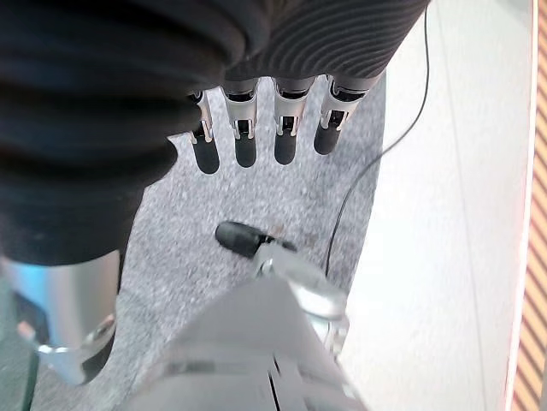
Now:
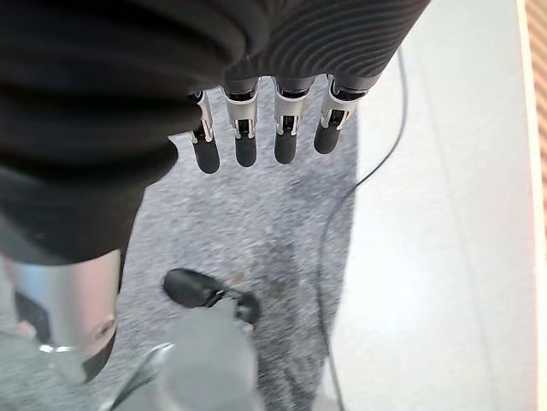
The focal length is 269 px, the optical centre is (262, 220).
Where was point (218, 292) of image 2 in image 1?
[266, 237]
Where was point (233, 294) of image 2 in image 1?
[277, 242]
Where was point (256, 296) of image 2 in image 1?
[294, 245]
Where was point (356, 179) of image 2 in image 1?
[382, 148]
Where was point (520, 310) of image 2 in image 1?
[506, 262]
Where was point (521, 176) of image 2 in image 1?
[519, 152]
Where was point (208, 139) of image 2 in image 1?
on the gripper
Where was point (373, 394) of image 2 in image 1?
[384, 324]
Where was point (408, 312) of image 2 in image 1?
[416, 261]
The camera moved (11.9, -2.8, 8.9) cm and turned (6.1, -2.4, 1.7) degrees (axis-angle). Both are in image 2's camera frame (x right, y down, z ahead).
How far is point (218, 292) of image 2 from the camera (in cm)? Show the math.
In image 1: (266, 237)
Lens distortion: small
With the camera's turn undone = (266, 237) rotated by (-6.1, 2.4, -1.7) degrees = (278, 266)
Disparity in x = 278 − 218 = 60 px
Pixels from centre = 278 − 262 = 16 px
Depth = (focal length × move right − pixels from centre × move ahead) / disparity = (269 × 11.9 − 16 × 8.9) / 60 = (3201.1 − 142.4) / 60 = 3058.7 / 60 = 51.0 cm
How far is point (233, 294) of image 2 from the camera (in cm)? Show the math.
In image 1: (277, 242)
Lens distortion: small
With the camera's turn undone = (277, 242) rotated by (-6.1, 2.4, -1.7) degrees = (290, 271)
Disparity in x = 290 − 233 = 57 px
Pixels from centre = 290 − 262 = 28 px
Depth = (focal length × move right − pixels from centre × move ahead) / disparity = (269 × 11.9 − 28 × 8.9) / 57 = (3201.1 − 249.2) / 57 = 2951.9 / 57 = 51.8 cm
